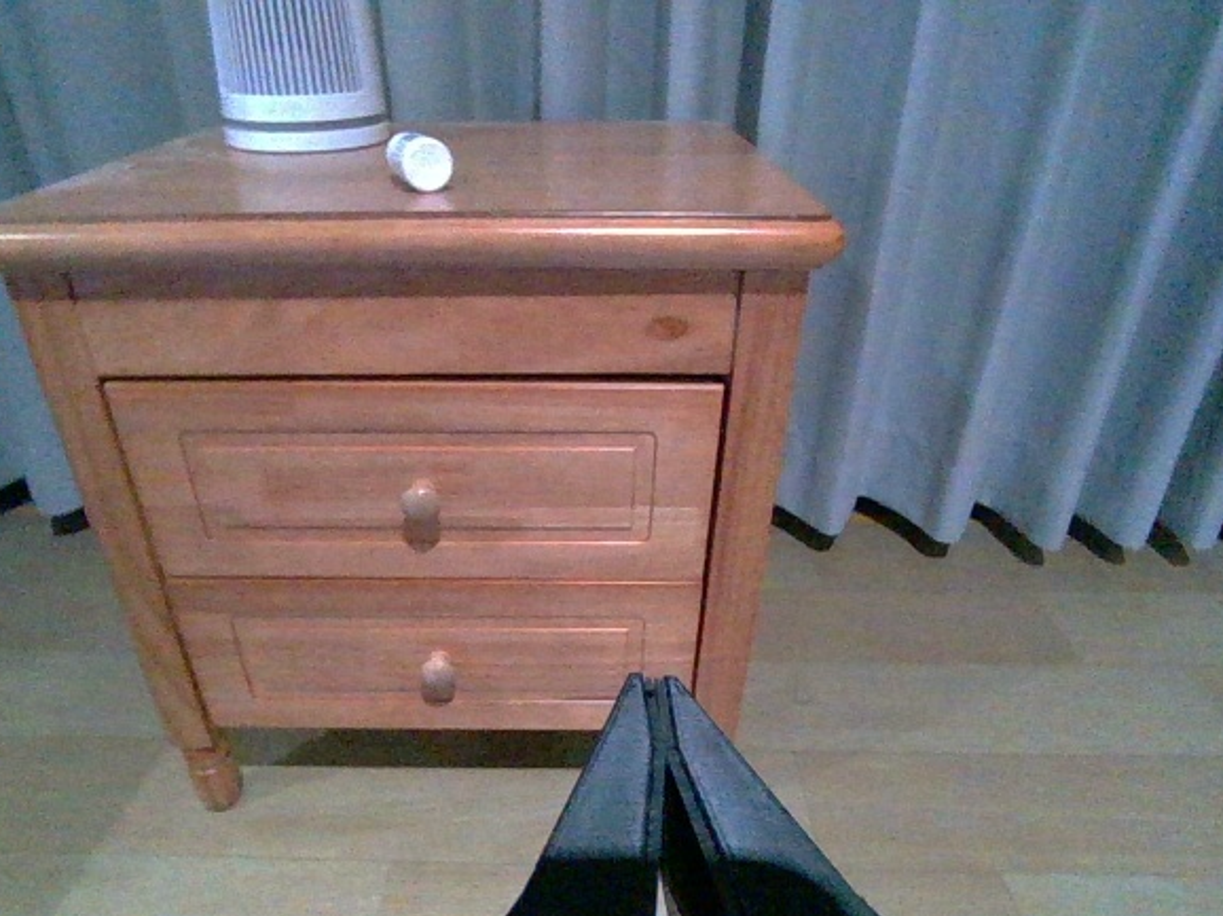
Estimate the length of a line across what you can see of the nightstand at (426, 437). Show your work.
Actual size ≈ 45.2 cm
Endpoints: (83, 492), (789, 381)
Size in the image = √((789 - 83)² + (492 - 381)²) = 715 px
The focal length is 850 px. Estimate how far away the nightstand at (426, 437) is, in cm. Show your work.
Distance from the camera = focal length · actual size / size in the image = 850 · 45.2 / 715 = 53.7 cm
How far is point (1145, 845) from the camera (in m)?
0.713
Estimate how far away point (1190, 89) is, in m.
0.757
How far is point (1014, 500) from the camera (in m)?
1.058
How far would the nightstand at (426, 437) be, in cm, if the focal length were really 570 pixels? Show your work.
Distance from the camera = focal length · actual size / size in the image = 570 · 45.2 / 715 = 36.0 cm
